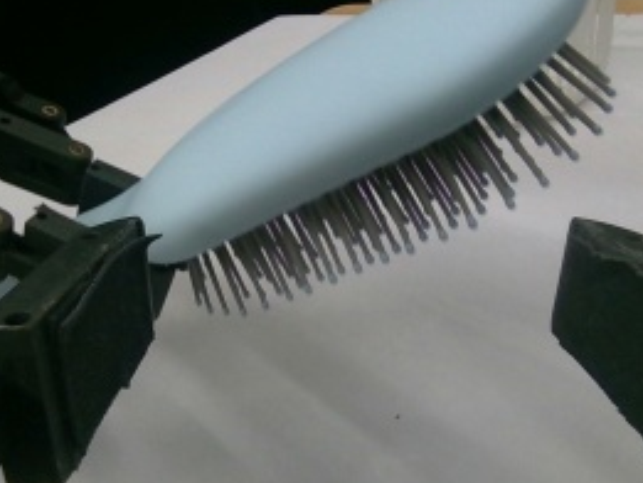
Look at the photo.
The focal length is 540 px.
1. Based on this photo, what's the distance between the hairbrush at [368, 112] and pixel [25, 439]?
A: 2.8 inches B: 1.8 inches
A
2. Tell me the distance from the camera to pixel [25, 439].
A: 5.3 inches B: 1.3 inches C: 10.8 inches D: 2.6 inches
D
3. What is the range offset of pixel [171, 356] behind the hairbrush at [368, 112]?
A: 2.3 inches B: 4.8 inches C: 1.6 inches D: 3.3 inches
B
4. Farther one, pixel [109, 183] or pixel [365, 373]?
A: pixel [109, 183] B: pixel [365, 373]
B
5. I'd like to know how much farther pixel [195, 390] is than pixel [481, 161] from where the camera is.
A: 3.4 inches B: 2.2 inches
A
6. Distance from camera to pixel [274, 437]: does it exceed 4 inches?
A: Yes B: No
A
